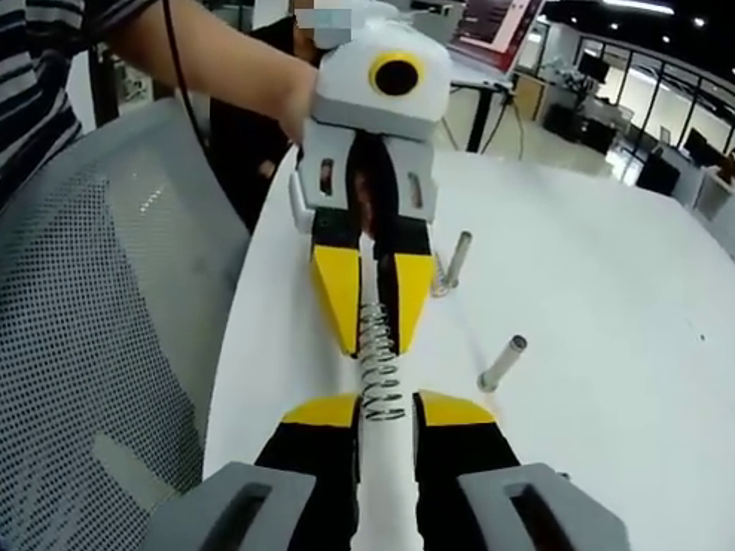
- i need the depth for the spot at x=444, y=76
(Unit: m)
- around 0.138 m
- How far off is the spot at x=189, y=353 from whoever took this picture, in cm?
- around 21.9 cm
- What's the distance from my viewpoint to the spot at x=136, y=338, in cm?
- around 17.2 cm
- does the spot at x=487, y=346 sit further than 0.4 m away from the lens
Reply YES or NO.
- NO
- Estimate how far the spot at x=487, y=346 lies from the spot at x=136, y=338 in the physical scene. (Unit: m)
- around 0.271 m
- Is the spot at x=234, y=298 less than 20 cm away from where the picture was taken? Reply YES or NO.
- NO
